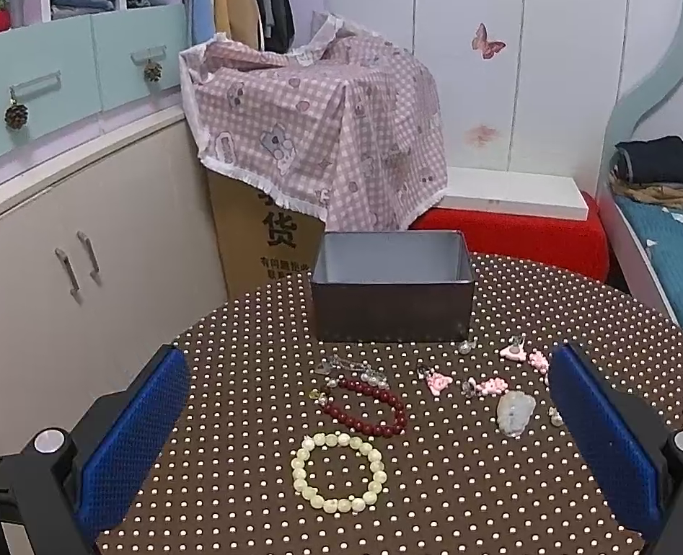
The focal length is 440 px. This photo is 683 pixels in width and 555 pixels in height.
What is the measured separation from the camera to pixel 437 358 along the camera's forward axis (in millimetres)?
391

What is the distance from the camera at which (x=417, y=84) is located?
1.304 meters

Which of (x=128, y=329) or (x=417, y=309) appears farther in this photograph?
(x=128, y=329)

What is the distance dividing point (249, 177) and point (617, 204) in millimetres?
1196

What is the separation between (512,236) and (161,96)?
1167mm

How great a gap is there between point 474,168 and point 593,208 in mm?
500

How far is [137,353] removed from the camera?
102.7cm

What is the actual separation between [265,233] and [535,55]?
1.141 meters

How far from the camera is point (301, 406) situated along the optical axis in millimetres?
355

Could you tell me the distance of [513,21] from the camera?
4.317 feet

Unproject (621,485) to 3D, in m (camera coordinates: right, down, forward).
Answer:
(0.052, 0.042, 0.067)

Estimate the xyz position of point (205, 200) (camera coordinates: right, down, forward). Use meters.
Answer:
(-0.389, -0.210, 1.216)

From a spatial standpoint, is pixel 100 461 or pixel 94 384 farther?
pixel 94 384

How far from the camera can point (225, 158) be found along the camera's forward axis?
1085 mm

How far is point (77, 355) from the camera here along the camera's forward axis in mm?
825

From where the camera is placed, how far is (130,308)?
3.236 feet

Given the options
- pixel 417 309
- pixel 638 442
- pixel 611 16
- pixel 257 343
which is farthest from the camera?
pixel 611 16

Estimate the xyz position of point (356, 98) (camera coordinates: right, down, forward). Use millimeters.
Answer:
(31, -402, 951)

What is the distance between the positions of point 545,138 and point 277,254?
1.096 meters

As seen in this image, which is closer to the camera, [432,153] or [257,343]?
[257,343]

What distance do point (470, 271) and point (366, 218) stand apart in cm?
66.1

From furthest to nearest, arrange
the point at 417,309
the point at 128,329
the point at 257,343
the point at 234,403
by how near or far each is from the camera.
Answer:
the point at 128,329 → the point at 257,343 → the point at 417,309 → the point at 234,403

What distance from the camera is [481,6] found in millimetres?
1322
